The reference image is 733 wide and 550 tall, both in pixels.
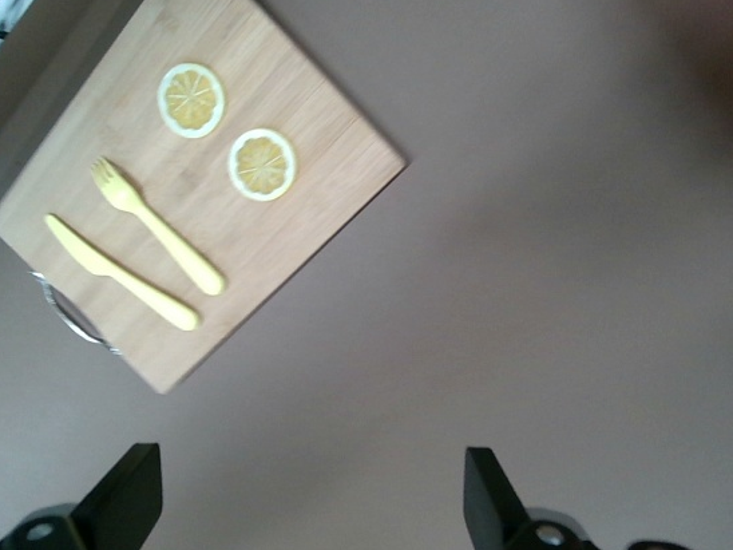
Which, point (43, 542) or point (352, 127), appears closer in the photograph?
point (43, 542)

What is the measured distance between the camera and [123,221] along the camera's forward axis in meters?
0.460

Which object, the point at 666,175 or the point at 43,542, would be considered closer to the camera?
the point at 43,542

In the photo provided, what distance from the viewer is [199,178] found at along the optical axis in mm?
441

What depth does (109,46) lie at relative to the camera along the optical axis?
431 millimetres

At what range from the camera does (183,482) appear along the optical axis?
55.5cm

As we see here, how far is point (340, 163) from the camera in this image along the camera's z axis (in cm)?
42.1

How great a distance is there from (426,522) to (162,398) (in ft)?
0.972

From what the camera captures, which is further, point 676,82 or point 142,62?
point 142,62

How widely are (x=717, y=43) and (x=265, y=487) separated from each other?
21.77 inches

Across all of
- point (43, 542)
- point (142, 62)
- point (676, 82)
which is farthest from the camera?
point (142, 62)

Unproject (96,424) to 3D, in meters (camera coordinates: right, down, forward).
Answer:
(-0.292, 0.162, 0.550)

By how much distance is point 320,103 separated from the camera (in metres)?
0.408

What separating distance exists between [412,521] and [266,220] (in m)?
0.334

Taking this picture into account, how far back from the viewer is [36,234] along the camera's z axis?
1.575 ft

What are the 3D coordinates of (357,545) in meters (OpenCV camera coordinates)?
(-0.009, 0.284, 0.544)

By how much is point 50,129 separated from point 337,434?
393mm

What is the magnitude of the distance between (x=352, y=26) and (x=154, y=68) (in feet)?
0.551

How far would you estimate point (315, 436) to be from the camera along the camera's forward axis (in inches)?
20.22

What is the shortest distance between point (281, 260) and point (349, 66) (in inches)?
6.72

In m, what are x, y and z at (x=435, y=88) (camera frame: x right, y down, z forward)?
(0.054, -0.146, 0.406)

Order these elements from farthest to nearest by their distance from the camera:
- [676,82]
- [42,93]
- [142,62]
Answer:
[42,93]
[142,62]
[676,82]

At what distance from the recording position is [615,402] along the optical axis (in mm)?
458
